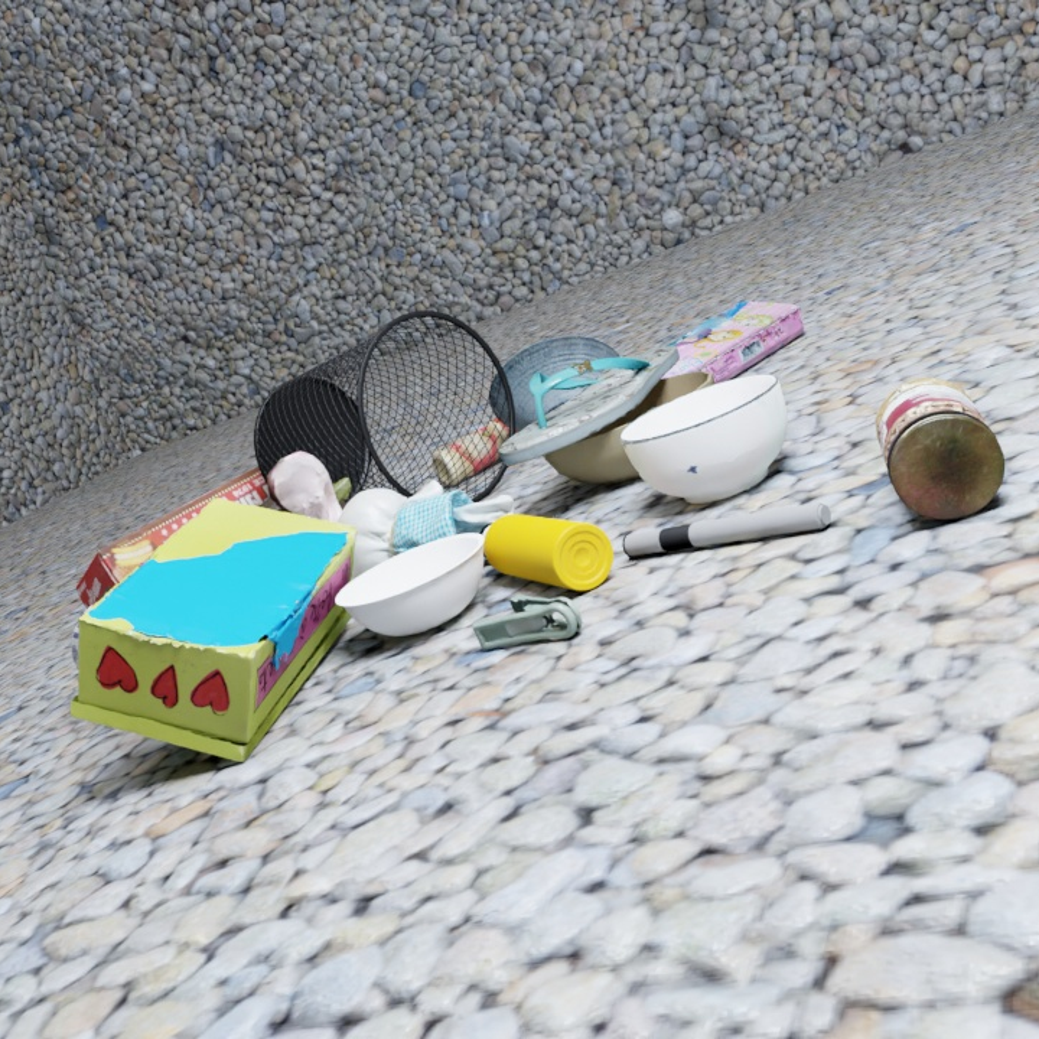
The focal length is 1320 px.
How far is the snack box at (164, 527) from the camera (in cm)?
140.7
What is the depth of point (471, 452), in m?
1.341
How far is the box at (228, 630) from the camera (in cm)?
88.7
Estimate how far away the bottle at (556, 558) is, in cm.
89.4
